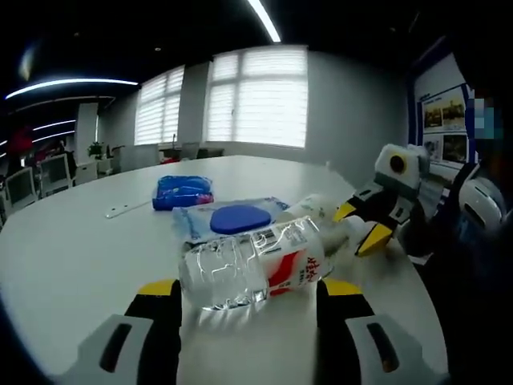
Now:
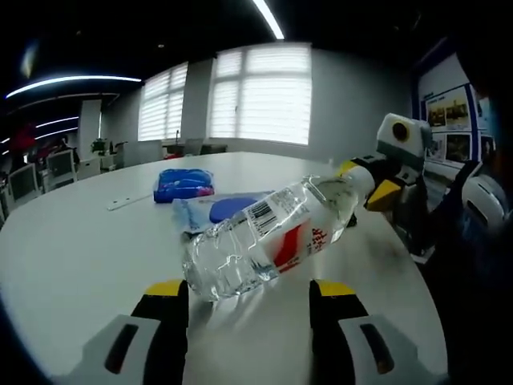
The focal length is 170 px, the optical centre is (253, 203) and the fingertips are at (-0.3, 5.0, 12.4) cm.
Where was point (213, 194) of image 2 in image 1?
[213, 202]
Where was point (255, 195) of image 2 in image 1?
[254, 202]
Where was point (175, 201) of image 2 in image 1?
[175, 210]
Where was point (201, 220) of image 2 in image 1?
[202, 229]
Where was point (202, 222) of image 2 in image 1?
[203, 231]
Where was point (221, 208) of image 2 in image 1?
[221, 217]
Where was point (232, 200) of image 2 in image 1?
[232, 207]
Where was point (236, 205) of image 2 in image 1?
[236, 215]
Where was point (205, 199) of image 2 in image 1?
[205, 207]
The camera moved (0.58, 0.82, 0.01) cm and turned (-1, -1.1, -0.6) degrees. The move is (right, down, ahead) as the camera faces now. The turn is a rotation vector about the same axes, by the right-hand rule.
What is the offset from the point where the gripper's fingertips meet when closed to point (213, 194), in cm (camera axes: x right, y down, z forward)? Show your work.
Match in image 1: (213, 202)
Lens distortion: small
With the camera's turn undone = (213, 202) rotated by (1, 1.1, 0.6) degrees = (216, 199)
Disparity in y = 199 - 194 = 5 px, too small to triangulate
Depth by eye ≈ 35.0 cm
Right of the camera ≈ -8.4 cm
Down from the camera ≈ -1.8 cm
Offset = (right, down, depth) - fingertips = (-8.4, -1.8, 35.0) - (-0.3, 5.0, 12.4) = (-8.1, -6.8, 22.6) cm
Between the fingers? no
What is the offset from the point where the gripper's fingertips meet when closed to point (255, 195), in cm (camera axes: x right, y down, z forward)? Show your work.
Match in image 1: (254, 202)
Lens distortion: small
With the camera's turn undone = (254, 202) rotated by (1, 1.1, 0.6) degrees = (257, 199)
Disparity in y = 199 - 195 = 4 px, too small to triangulate
Depth by eye ≈ 34.4 cm
Right of the camera = (x - centre x) · depth / focal length = (255 - 253) · 34.4 / 170 = 0.4 cm
Down from the camera = (y - centre y) · depth / focal length = (195 - 203) · 34.4 / 170 = -1.6 cm
Offset = (right, down, depth) - fingertips = (0.4, -1.6, 34.4) - (-0.3, 5.0, 12.4) = (0.7, -6.6, 22.0) cm
Between the fingers? no
